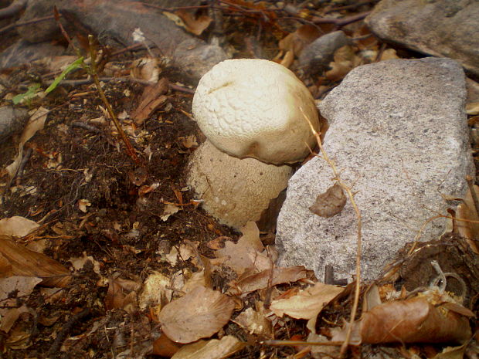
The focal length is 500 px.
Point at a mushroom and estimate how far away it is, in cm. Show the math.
Position in the image: (249, 136)
Endpoints: (225, 224), (267, 62)
Apparent size = sqrt((267 - 225)**2 + (224 - 62)**2) = 167 px
Actual size ~ 11.9 cm
Distance = focal length * actual size / apparent size = 500 * 11.9 / 167 = 35.6 cm
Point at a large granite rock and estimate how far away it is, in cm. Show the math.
Position in the image: (382, 166)
Endpoints: (314, 269), (450, 59)
Apparent size = sqrt((450 - 314)**2 + (269 - 59)**2) = 250 px
Actual size ~ 16.8 cm
Distance = focal length * actual size / apparent size = 500 * 16.8 / 250 = 33.6 cm
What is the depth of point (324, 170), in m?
0.34
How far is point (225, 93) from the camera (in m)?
0.34
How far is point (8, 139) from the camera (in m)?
0.45
